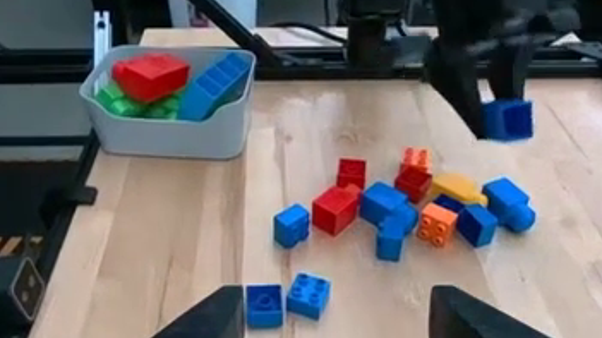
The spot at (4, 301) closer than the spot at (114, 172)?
Yes
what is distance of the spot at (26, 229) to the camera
Looking through the camera, the spot at (26, 229) is about 175.1 cm away.
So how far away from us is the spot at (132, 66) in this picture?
The spot at (132, 66) lies at roughly 66.9 cm from the camera.
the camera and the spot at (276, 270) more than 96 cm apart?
No
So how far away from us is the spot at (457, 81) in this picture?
The spot at (457, 81) appears at a camera distance of 50.6 cm.
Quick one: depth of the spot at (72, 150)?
The spot at (72, 150) is at a depth of 212.0 cm.
